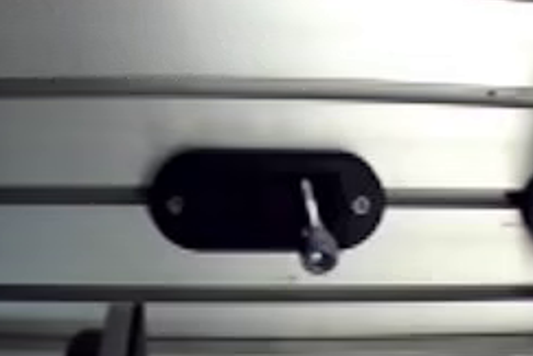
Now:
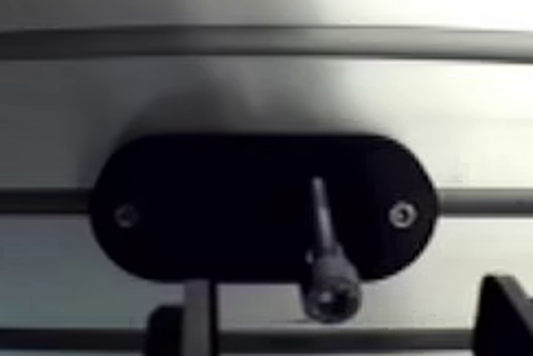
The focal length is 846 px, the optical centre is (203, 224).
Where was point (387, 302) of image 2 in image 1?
[351, 264]
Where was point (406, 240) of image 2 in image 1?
[364, 222]
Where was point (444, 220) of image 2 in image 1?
[389, 210]
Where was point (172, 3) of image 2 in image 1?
[203, 61]
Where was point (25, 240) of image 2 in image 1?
[98, 222]
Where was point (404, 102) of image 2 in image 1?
[364, 130]
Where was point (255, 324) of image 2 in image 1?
[259, 280]
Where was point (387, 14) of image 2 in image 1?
[354, 71]
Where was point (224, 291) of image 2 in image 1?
[238, 258]
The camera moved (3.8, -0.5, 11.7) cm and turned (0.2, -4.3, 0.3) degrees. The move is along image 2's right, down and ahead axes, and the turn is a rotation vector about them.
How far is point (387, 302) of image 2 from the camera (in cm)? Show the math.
Match in image 1: (351, 264)
Lens distortion: small
Corrected for the turn = (351, 264) rotated by (-0.2, 4.3, -0.3) degrees = (418, 267)
Parallax in y = 267 - 302 = -35 px
Pixels from centre = 267 - 224 = 43 px
Depth = (focal length * move down - pixels from centre * move ahead) / parallax = (846 * (-0.5) - 43 * 11.7) / (-35) = (-423 - 503.1) / (-35) = -926.1 / (-35) = 26.5 cm
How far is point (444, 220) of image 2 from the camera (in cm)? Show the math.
Match in image 1: (389, 210)
Lens distortion: too large to triangulate
Depth by eye ≈ 25.8 cm
